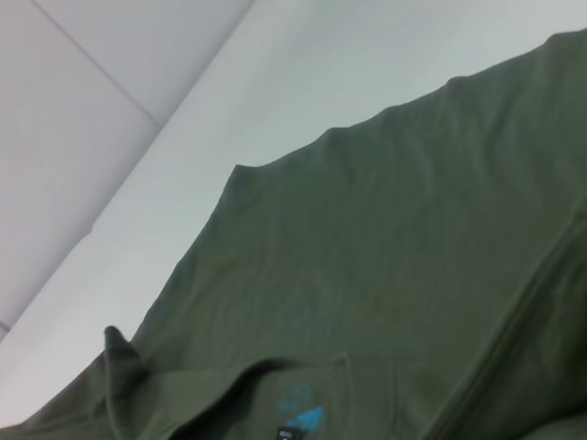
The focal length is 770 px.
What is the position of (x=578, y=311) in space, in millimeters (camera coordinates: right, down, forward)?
(120, 39, 321)

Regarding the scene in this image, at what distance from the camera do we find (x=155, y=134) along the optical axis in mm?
1212

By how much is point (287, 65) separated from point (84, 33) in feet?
1.206

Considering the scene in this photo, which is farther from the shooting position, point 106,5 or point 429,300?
point 106,5

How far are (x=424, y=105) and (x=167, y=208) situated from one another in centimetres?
39.6

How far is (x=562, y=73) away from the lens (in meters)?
0.484

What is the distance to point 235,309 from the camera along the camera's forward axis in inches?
22.81

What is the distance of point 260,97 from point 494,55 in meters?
0.413

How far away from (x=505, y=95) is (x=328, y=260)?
0.164m

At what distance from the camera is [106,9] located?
1.186 m

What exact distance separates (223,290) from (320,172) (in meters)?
0.128

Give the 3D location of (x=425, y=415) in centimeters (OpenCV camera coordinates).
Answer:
(6.2, 9.2, 36.2)

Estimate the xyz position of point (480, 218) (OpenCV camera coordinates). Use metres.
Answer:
(0.107, -0.001, 0.439)

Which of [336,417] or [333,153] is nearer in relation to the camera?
[336,417]

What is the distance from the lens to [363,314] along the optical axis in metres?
0.457

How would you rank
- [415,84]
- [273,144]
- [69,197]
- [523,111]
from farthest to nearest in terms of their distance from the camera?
[69,197]
[273,144]
[415,84]
[523,111]

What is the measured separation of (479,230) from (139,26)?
2.989ft

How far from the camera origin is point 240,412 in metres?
0.475

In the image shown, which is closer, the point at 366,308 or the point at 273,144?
the point at 366,308

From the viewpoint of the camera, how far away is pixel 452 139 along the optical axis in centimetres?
52.3

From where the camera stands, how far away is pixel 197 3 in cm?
130.0

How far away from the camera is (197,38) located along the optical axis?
1.292 m

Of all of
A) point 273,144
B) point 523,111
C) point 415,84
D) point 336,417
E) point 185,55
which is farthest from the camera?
point 185,55
